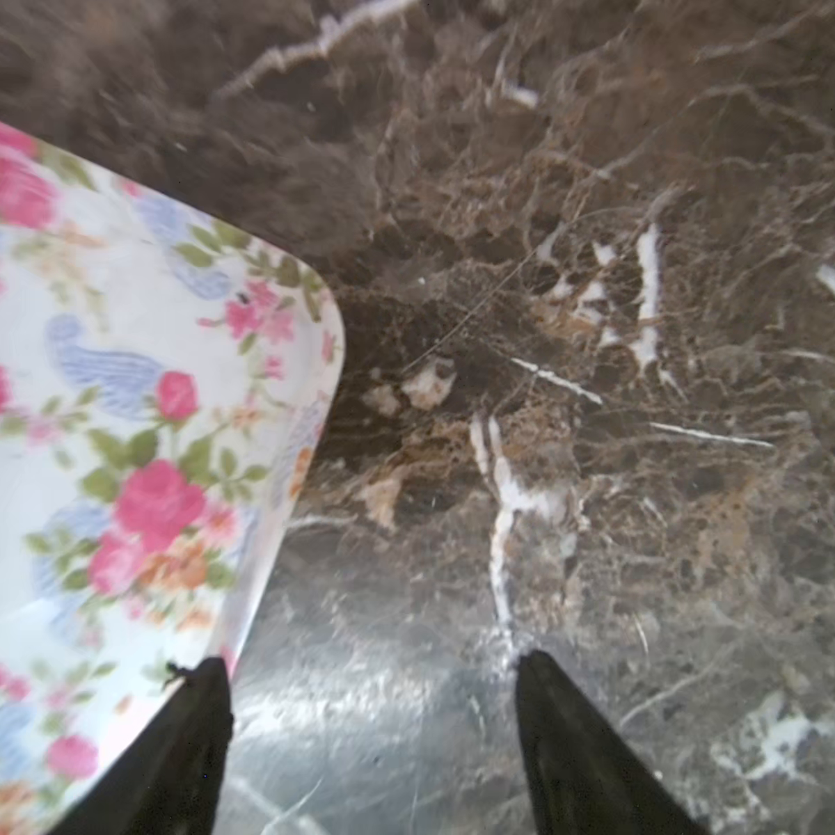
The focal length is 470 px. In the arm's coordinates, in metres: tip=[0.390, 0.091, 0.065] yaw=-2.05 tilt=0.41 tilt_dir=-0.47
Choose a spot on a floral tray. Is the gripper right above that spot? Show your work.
Floral tray: pixel (63, 360)
Where the gripper would land: (371, 578)
Gap right in the picture ≈ -0.089 m
Gap up in the picture ≈ 0.062 m
Picture right, in the arm's axes = (cos(yaw), sin(yaw)) = (cos(-2.05), sin(-2.05)) = (-0.461, -0.887)
Picture up, in the arm's axes = (-sin(yaw), cos(yaw)) = (0.887, -0.461)
Move = gap right × picture right + gap up × picture up = -0.089 × (-0.461, -0.887) + 0.062 × (0.887, -0.461) = (0.096, 0.050) m
New position = tip + move = (0.390, 0.091) + (0.096, 0.050) = (0.486, 0.141) m
Length of the move = √(0.096² + 0.050²) = 0.108 m
Lined up (within 0.02 m)? 0.108 ≥ 0.02, so no
